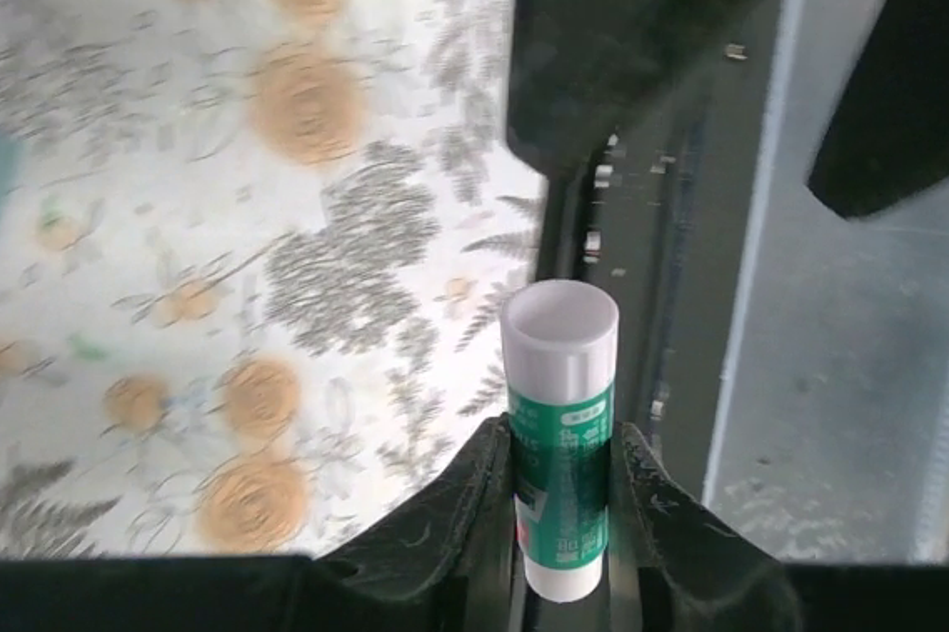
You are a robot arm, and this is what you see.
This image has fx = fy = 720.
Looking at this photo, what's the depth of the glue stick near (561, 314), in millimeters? 119 millimeters
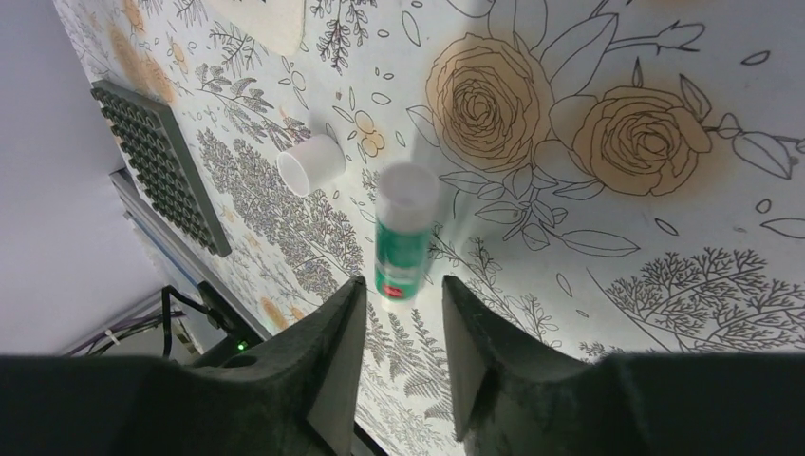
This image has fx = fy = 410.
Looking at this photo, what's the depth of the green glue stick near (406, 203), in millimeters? 124 millimeters
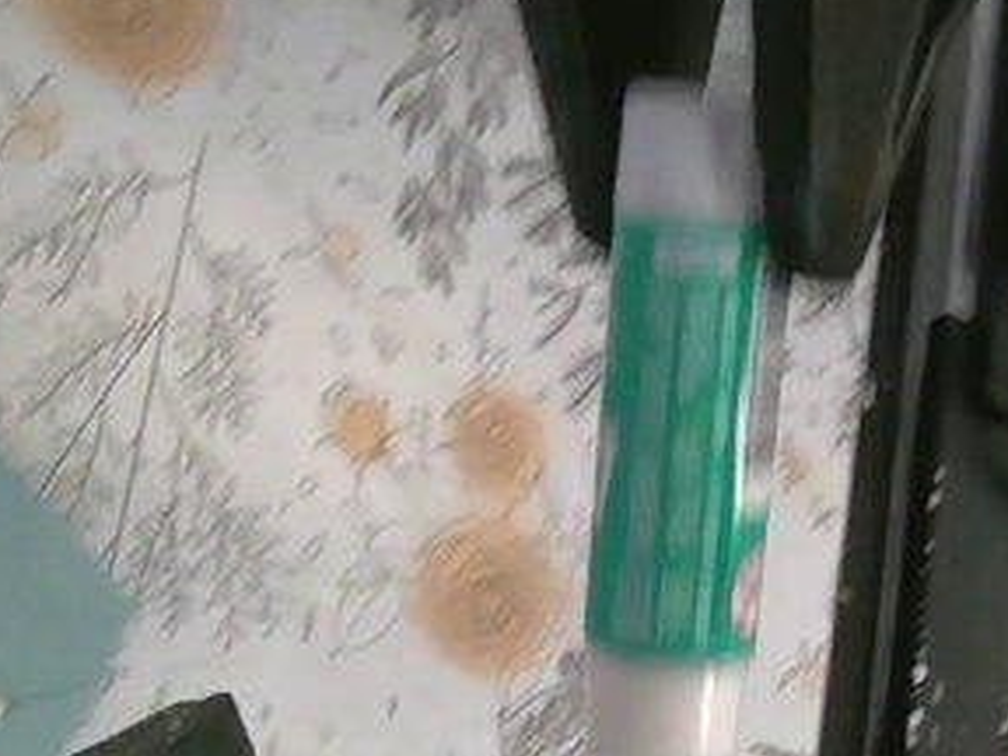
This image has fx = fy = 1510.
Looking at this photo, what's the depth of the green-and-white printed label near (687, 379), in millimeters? 155 millimeters
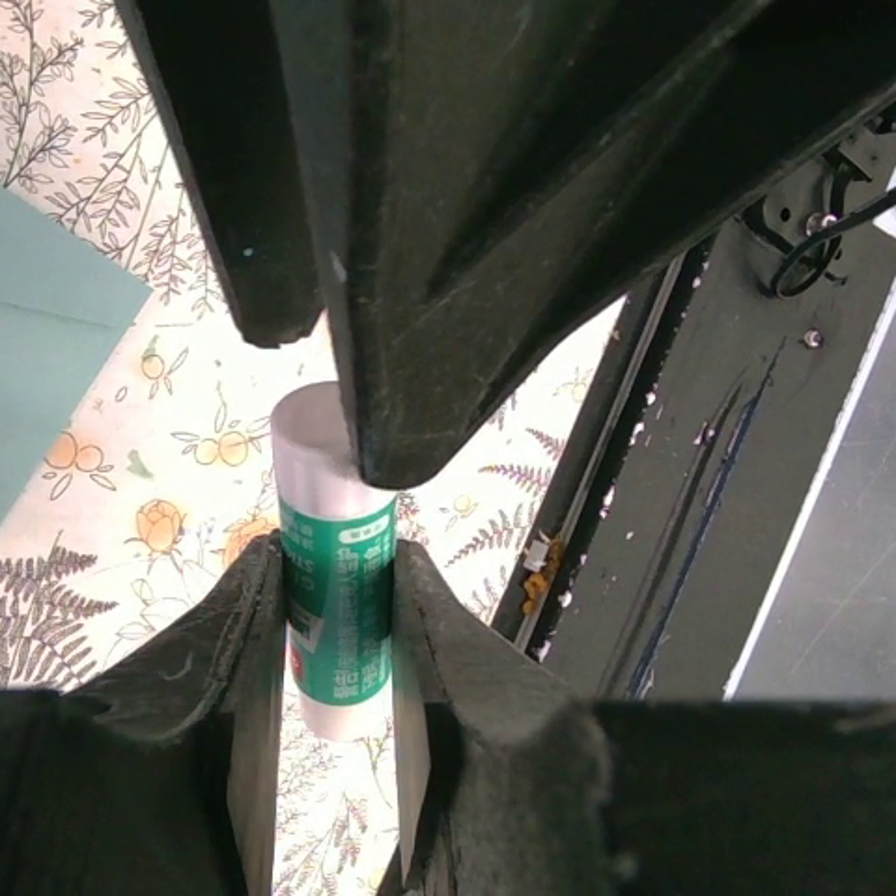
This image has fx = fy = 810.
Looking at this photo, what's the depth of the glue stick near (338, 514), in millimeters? 119 millimeters
